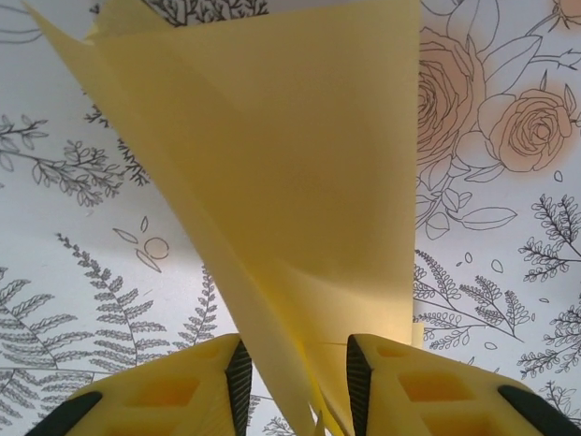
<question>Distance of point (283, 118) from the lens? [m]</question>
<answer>0.103m</answer>
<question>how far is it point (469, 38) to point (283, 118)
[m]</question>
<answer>0.058m</answer>
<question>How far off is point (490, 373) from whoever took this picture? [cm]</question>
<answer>6.7cm</answer>
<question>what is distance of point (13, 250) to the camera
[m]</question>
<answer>0.107m</answer>
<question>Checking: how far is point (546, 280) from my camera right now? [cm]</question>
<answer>13.8cm</answer>
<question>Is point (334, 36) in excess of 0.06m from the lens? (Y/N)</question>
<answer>Y</answer>
